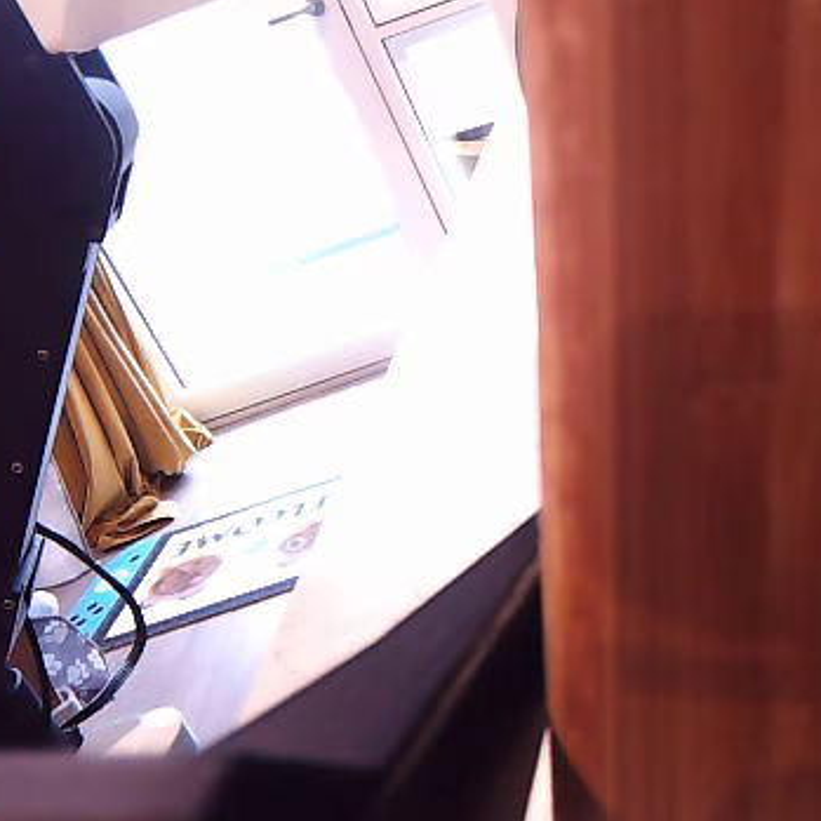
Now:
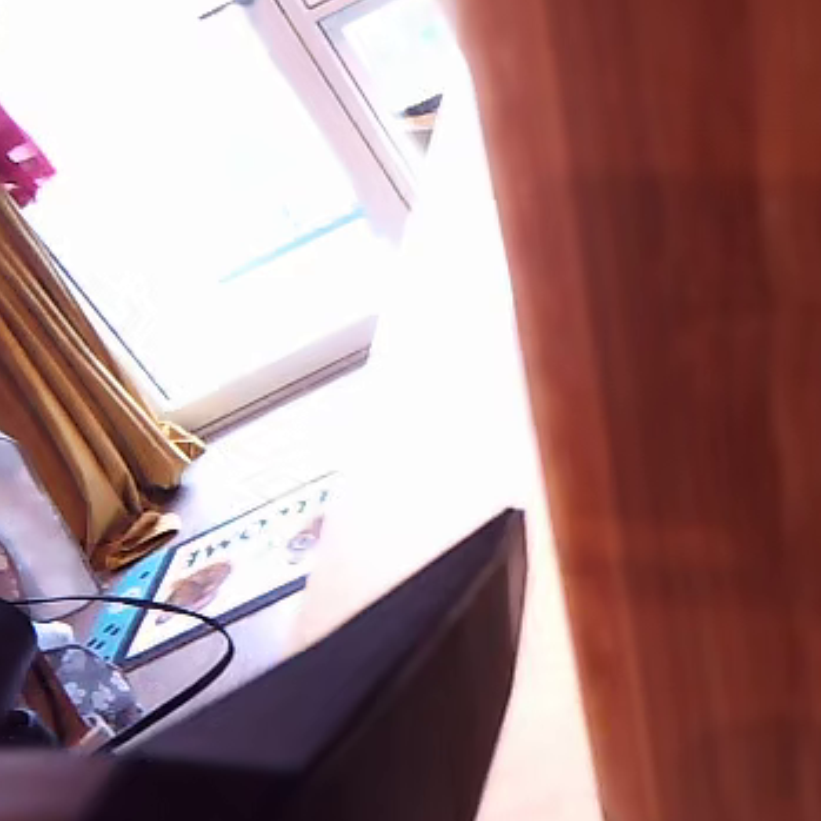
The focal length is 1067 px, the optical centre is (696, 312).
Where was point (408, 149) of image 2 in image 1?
[452, 173]
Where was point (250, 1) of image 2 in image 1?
[321, 12]
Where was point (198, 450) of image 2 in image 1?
[206, 441]
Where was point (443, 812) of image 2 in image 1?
on the gripper
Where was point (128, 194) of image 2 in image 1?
[176, 182]
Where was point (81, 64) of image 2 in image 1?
[149, 53]
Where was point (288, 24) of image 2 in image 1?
[353, 39]
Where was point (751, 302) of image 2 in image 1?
moved
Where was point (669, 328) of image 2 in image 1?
moved
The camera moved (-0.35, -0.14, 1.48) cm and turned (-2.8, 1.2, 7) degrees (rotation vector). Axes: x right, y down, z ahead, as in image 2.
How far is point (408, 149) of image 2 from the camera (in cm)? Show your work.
In image 1: (452, 173)
Lens distortion: small
Corrected for the turn = (452, 173) rotated by (2.8, -1.2, -7) degrees = (408, 151)
Parallax in y = 151 − 149 = 2 px, too small to triangulate
Depth ≈ 276.0 cm
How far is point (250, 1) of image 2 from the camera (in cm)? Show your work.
In image 1: (321, 12)
Lens distortion: small
Corrected for the turn = (321, 12) rotated by (2.8, -1.2, -7) degrees = (252, 3)
Parallax in x = 252 − 250 = 2 px, too small to triangulate
Depth ≈ 252.3 cm
